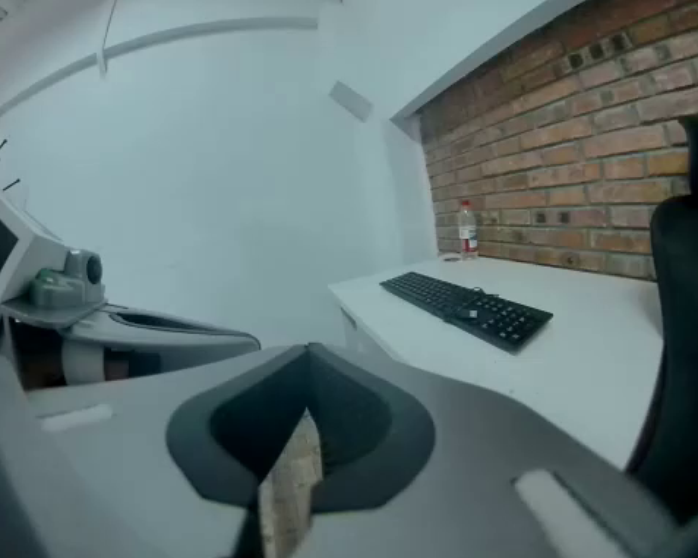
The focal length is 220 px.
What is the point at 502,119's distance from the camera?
56.8 cm

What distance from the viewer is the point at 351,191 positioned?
1.02 meters

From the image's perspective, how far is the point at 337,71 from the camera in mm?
864

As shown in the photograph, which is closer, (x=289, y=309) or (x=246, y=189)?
(x=246, y=189)

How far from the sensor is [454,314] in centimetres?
43.7

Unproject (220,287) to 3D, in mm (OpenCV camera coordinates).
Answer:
(-587, 57, 920)

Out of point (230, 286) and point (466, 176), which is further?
point (230, 286)

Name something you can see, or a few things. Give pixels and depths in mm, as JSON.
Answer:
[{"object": "keyboard", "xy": [468, 303], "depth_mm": 460}]

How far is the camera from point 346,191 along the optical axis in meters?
1.01

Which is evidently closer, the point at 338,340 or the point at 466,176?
the point at 466,176

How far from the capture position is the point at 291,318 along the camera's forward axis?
1.06 m

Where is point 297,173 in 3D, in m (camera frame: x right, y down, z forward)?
(-0.228, -0.483, 0.921)

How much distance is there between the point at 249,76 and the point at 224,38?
1.063 ft

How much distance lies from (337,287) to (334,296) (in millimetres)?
54

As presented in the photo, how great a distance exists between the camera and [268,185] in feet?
2.92

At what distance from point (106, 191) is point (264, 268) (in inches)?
35.93

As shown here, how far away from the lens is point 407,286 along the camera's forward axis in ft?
2.07

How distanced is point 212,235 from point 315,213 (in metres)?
0.49
